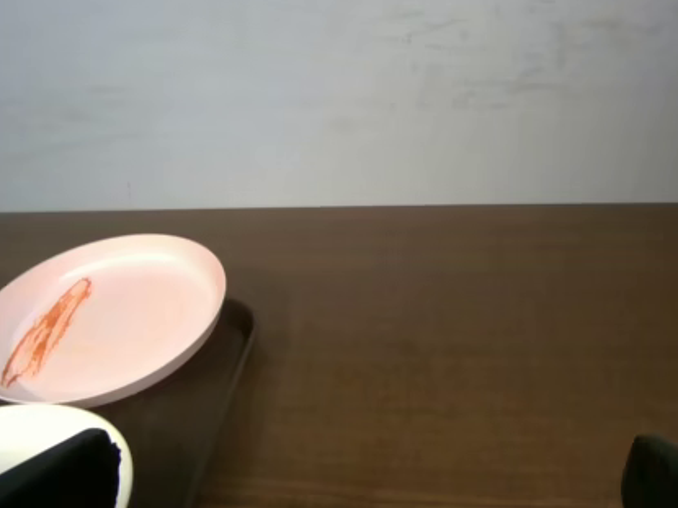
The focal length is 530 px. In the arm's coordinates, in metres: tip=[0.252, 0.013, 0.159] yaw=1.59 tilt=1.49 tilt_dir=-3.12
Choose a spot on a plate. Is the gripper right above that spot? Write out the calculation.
Plate: pixel (98, 322)
Where the gripper would land: below the picture
Offset right in the picture ≈ -0.223 m
Offset up in the picture ≈ 0.276 m
Picture right, in the arm's axes = (cos(yaw), sin(yaw)) = (cos(1.59), sin(1.59)) = (-0.019, 1.000)
Picture up, in the arm's axes = (-sin(yaw), cos(yaw)) = (-1.000, -0.019)
Move = offset right × picture right + offset up × picture up = -0.223 × (-0.019, 1.000) + 0.276 × (-1.000, -0.019) = (-0.272, -0.228) m
New position = tip + move = (0.252, 0.013) + (-0.272, -0.228) = (-0.020, -0.215) m
Length of the move = √((-0.272)² + (-0.228)²) = 0.355 m
Lined up (within 0.02 m)? 0.355 ≥ 0.02, so no
